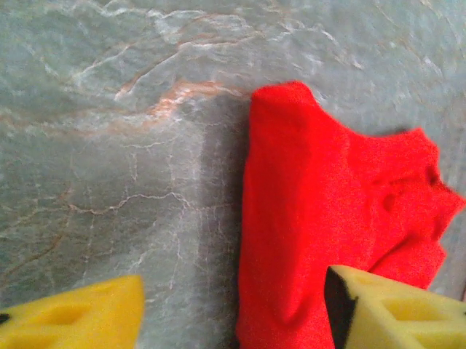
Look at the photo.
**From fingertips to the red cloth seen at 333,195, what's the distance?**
Around 5.7 centimetres, I'd say.

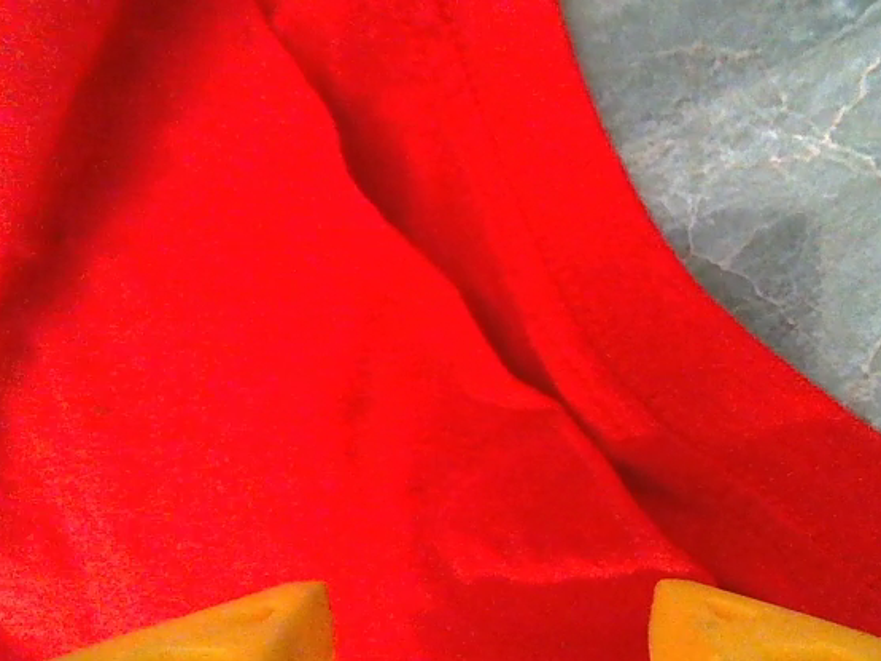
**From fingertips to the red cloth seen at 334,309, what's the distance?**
Around 6.3 centimetres, I'd say.

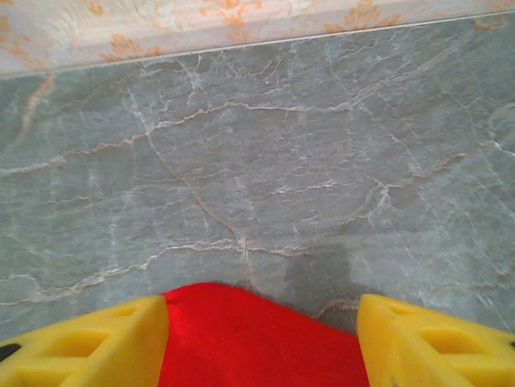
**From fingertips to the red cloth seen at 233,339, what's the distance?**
Around 4.7 centimetres, I'd say.

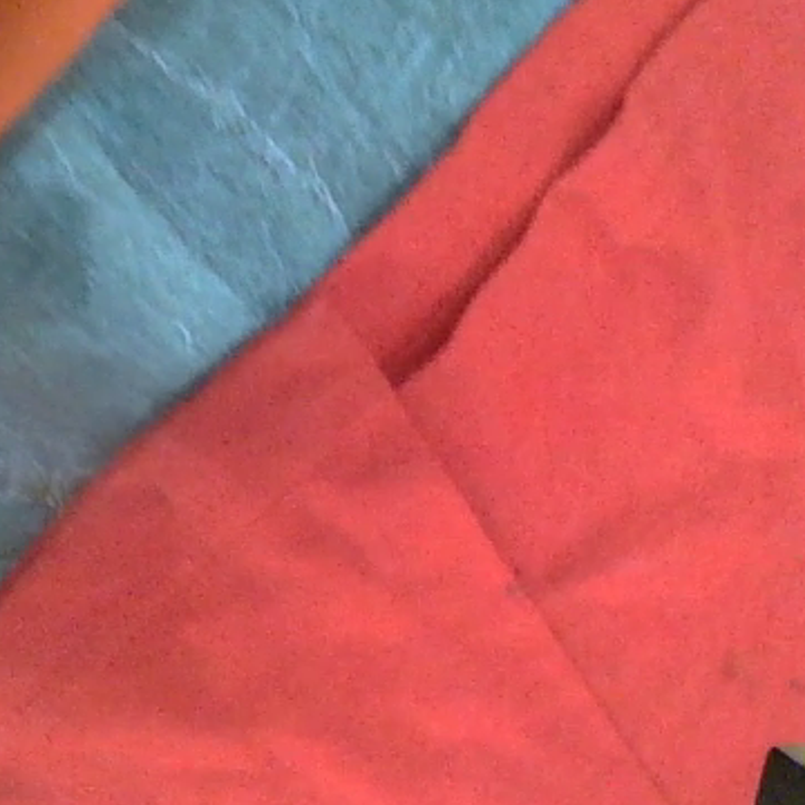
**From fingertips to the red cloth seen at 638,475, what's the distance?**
Around 10.7 centimetres, I'd say.

